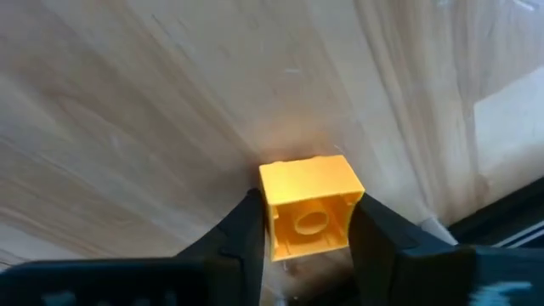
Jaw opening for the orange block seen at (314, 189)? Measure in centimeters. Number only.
3.0
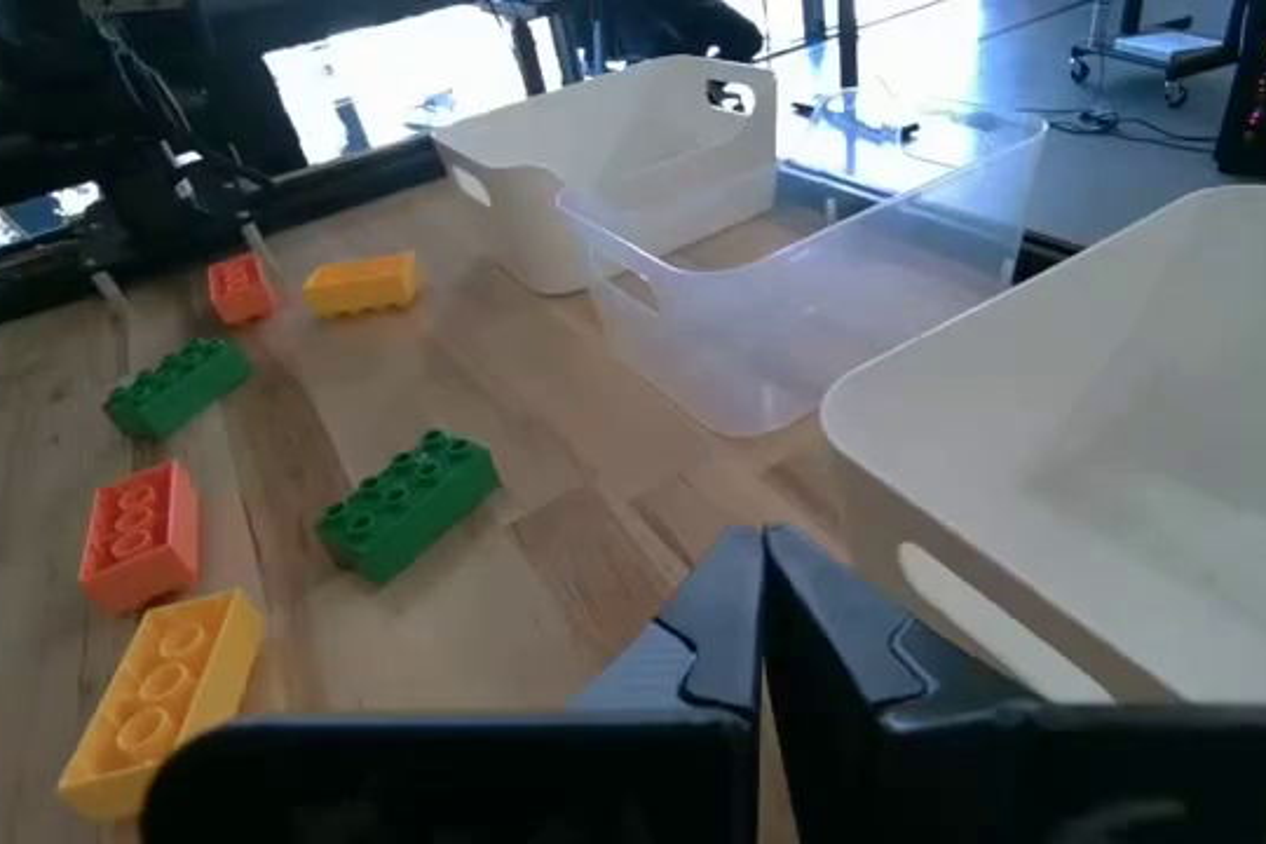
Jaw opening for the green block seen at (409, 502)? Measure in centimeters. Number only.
3.4
